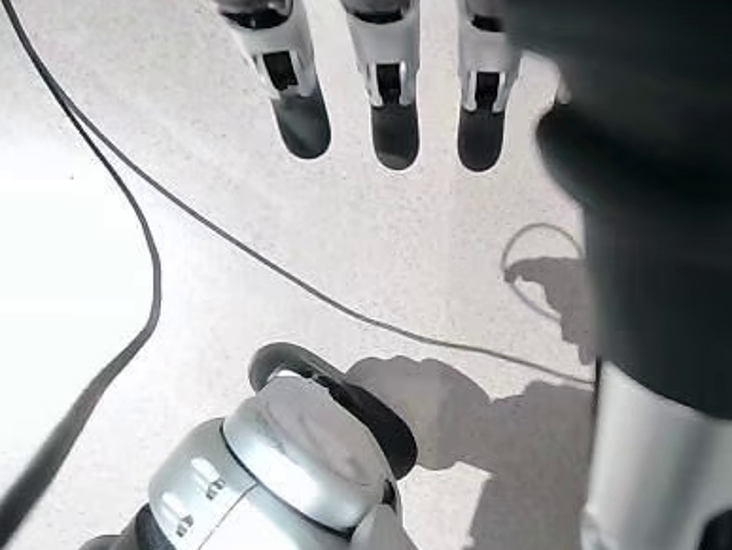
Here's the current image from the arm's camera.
Looking at this photo, what's the depth of point [441, 352]? No need to be exact. Tell me briefly.
From where the picture was taken, point [441, 352] is about 58 centimetres away.
Report the depth value at point [91, 454]. No need to be exact. Tell me briefly.
In this image, the depth of point [91, 454] is roughly 53 centimetres.
Less than 70 centimetres between the lens and point [52, 205]? Return a boolean.
true
